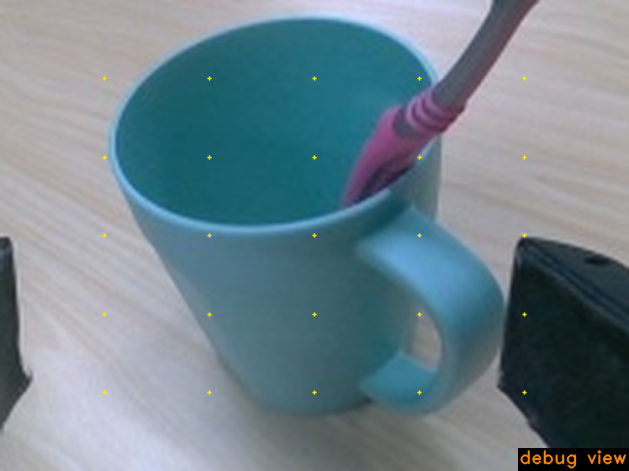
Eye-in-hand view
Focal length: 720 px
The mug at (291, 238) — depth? 6.3 inches
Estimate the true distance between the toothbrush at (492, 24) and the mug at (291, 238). 2.5 inches
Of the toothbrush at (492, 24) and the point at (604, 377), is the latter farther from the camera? nope
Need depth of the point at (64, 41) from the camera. 16.6 inches
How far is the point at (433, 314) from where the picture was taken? 6.1 inches
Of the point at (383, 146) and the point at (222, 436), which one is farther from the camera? the point at (222, 436)
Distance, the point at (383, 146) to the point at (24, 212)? 8.8 inches
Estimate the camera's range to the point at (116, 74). 15.3 inches
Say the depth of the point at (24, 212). 12.6 inches
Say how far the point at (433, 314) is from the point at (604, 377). 2.8 inches
